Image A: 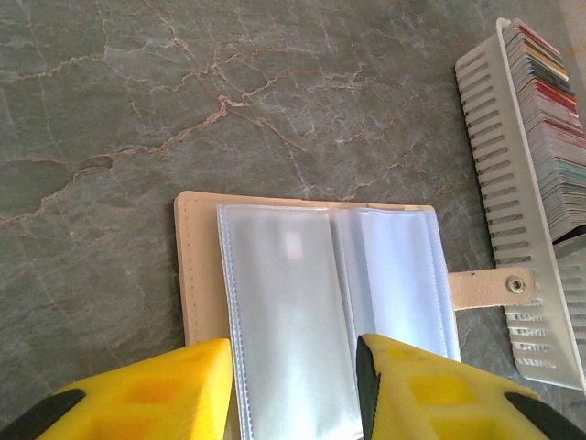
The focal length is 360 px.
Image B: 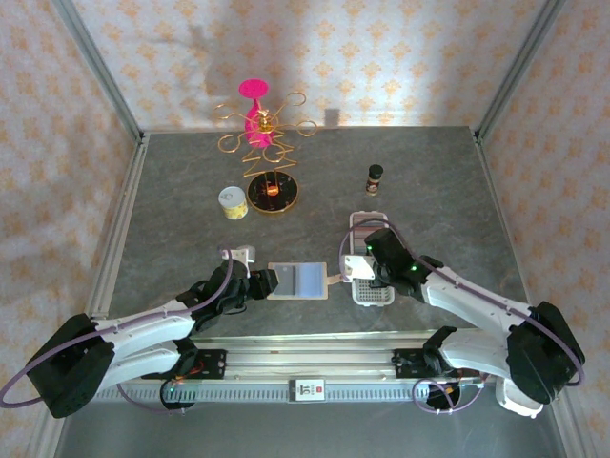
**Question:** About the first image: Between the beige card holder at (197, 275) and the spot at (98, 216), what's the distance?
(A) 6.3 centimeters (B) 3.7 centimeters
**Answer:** (B)

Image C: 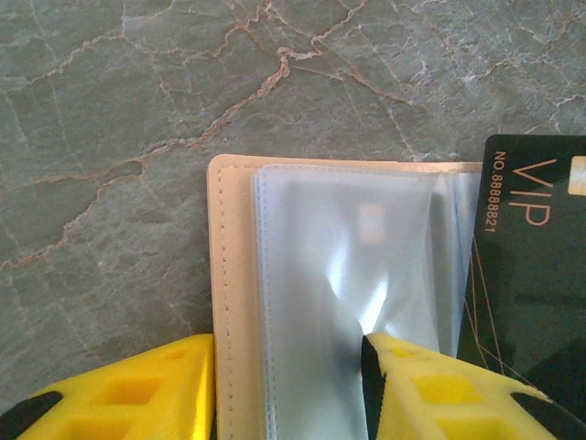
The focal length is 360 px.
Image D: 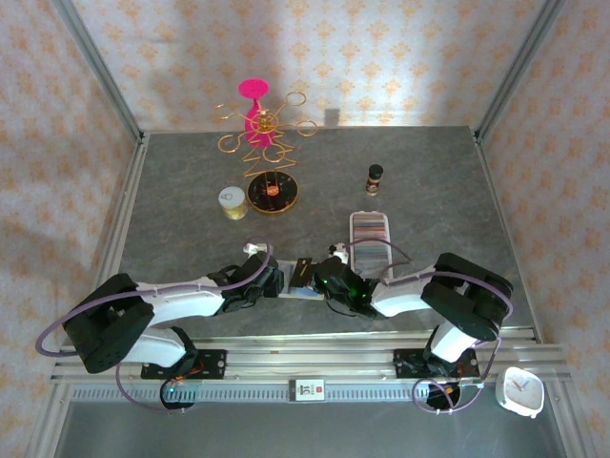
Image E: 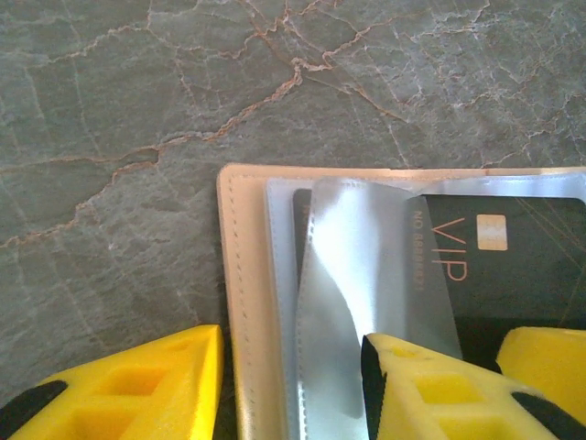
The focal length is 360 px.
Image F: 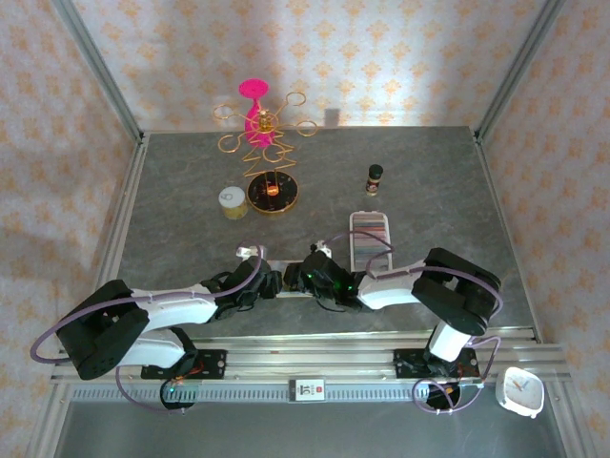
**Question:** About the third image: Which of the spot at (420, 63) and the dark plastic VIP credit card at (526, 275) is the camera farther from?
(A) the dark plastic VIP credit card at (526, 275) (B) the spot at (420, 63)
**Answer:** (B)

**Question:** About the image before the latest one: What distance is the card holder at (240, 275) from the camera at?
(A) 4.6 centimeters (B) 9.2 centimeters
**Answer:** (B)

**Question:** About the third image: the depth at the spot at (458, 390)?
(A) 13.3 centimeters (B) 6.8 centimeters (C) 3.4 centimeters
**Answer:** (B)

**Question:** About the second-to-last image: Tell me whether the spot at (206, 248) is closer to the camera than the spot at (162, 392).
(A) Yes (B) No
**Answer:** (B)

